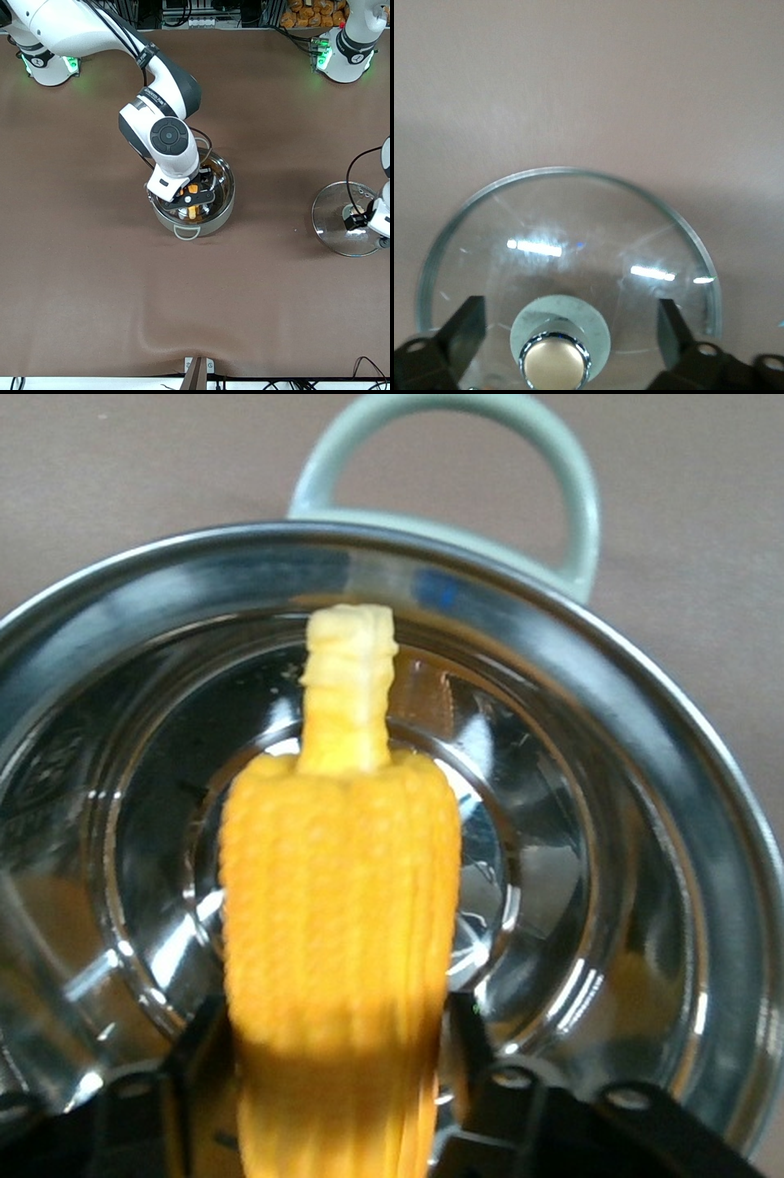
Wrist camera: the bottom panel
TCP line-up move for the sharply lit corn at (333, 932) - 0.0 centimetres left / 3.1 centimetres up
